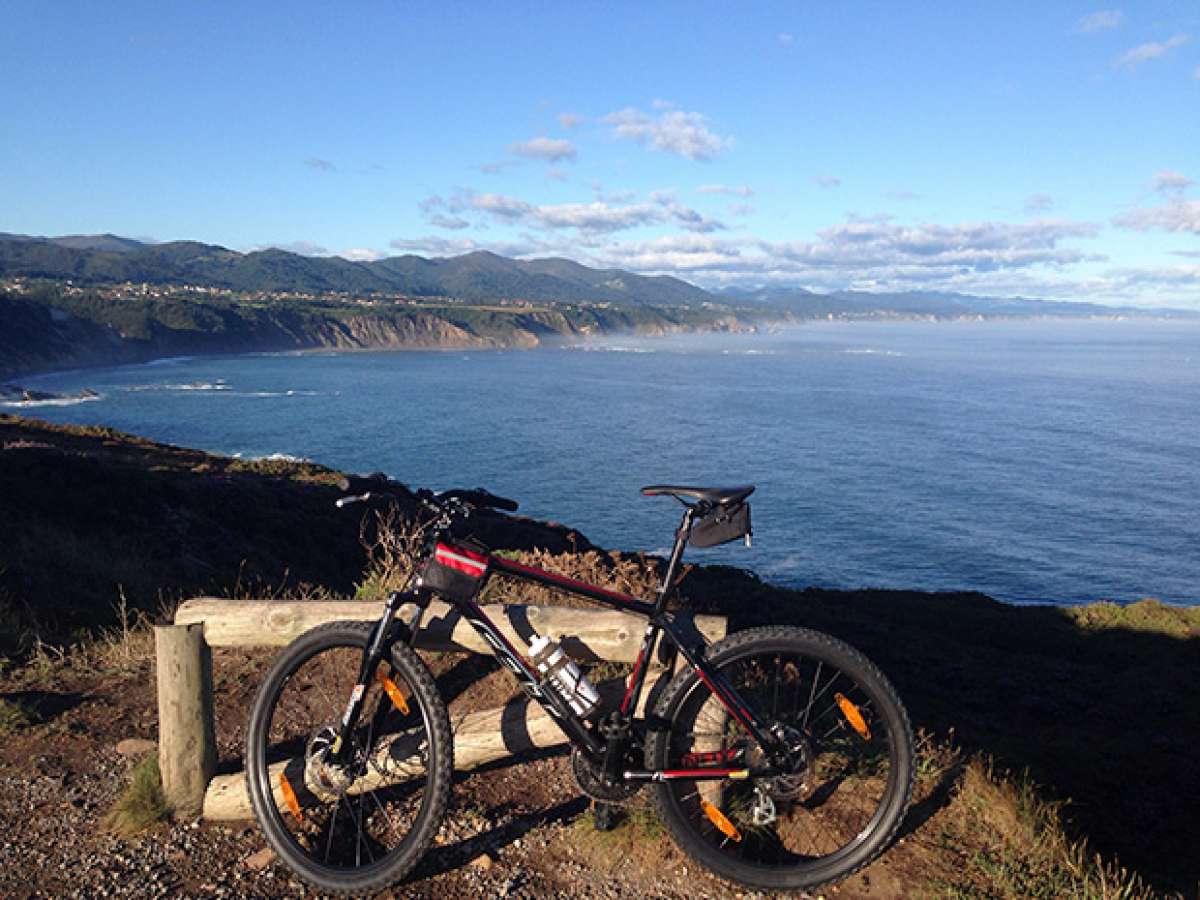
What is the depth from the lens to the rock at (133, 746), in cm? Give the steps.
Edge pixels: (115, 750), (156, 742)
Actual span across the line of sight ≈ 26.8 cm
Span in pixels = √((156 - 115)² + (750 - 742)²) = 42 px
Focal length ≈ 820 px
Depth = focal length · actual span / span in pixels = 820 · 26.8 / 42 = 523.2 cm
